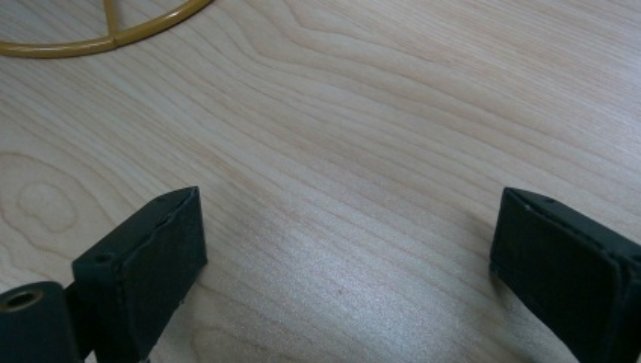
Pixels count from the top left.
> Estimate how far from the lens the spot at pixel (x=245, y=34) is. Measure in cm.
14.5 centimeters
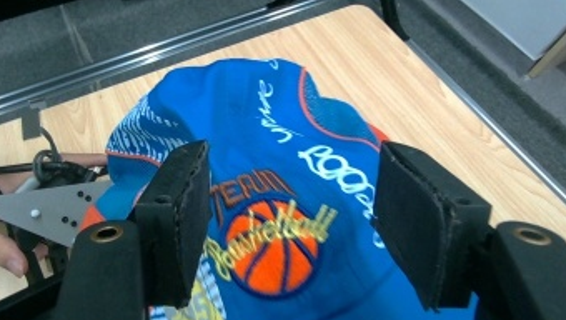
> Estimate how far from the lens the spot at pixel (x=350, y=195) is. Measure in cm.
13.4 centimeters
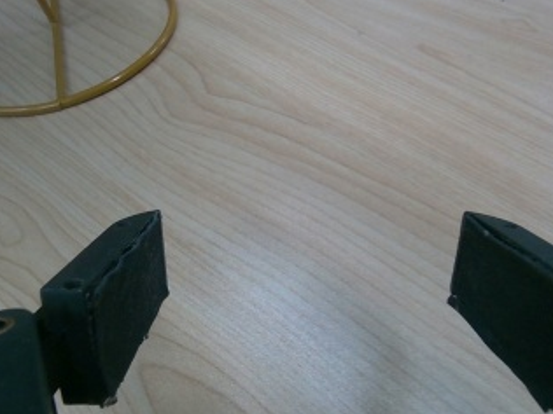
> Estimate how far from the lens the spot at pixel (x=387, y=266) is. Measure in cm.
15.4 centimeters
